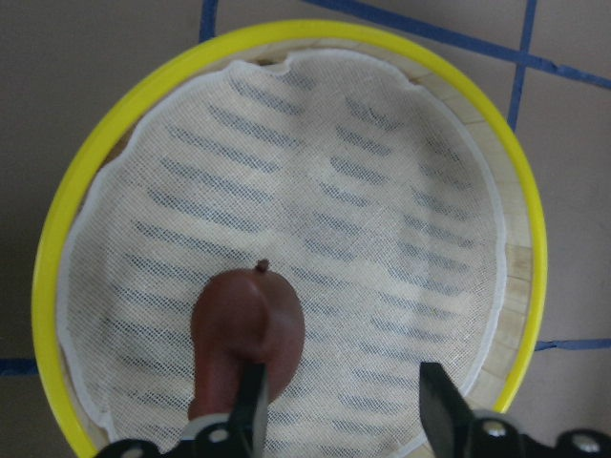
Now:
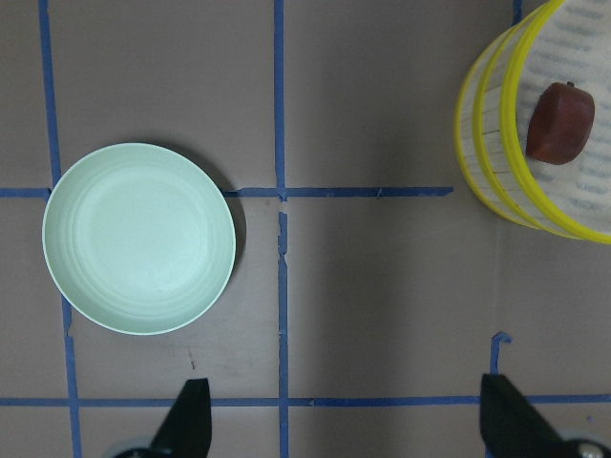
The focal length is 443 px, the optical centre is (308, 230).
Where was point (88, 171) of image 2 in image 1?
out of view
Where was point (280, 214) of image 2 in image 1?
out of view
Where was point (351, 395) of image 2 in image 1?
out of view
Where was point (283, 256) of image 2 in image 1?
out of view
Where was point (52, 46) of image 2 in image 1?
out of view
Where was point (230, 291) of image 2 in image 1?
out of view
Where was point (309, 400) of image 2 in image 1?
out of view
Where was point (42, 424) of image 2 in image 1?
out of view
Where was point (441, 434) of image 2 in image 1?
out of view
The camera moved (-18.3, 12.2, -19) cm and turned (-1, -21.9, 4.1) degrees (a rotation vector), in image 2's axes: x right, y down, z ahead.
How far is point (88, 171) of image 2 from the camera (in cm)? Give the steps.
Same point in image 1: out of view, so can't triangulate
Depth ≈ 45.8 cm
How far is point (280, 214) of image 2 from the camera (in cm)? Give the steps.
Same point in image 1: out of view, so can't triangulate
Depth ≈ 48.4 cm
